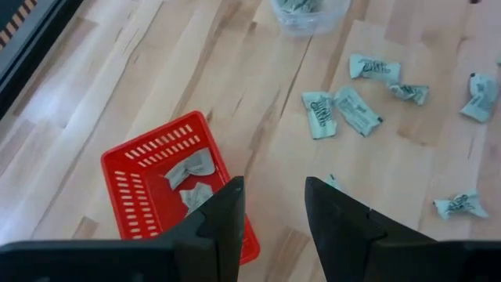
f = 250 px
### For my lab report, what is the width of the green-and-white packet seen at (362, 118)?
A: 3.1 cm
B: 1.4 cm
A

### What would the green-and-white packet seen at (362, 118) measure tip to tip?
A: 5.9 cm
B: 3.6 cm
A

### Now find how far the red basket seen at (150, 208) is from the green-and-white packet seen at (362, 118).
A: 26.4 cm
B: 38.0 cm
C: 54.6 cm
A

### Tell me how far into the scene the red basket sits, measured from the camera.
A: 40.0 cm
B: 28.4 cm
B

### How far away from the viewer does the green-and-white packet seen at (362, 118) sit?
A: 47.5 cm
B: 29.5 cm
B

